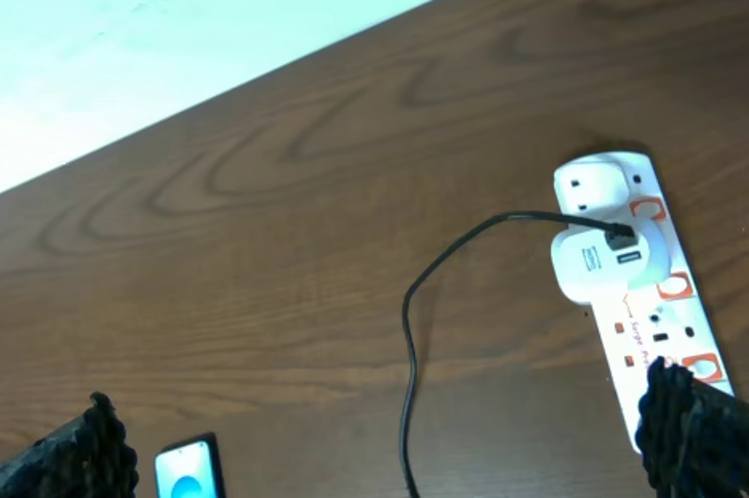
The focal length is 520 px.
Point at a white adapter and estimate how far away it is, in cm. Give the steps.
Position in the image: (625, 276)
Opposite edges: (593, 309), (691, 273)
Span in pixels = √((691 - 593)² + (309 - 273)²) = 104 px
True span ≈ 6.6 cm
Distance from the camera = focal length × true span / span in pixels = 520 × 6.6 / 104 = 33.0 cm
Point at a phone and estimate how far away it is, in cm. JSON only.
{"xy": [189, 473], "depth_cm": 49.2}
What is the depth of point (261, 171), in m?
0.54
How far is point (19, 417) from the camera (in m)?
0.62
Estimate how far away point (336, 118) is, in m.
0.51
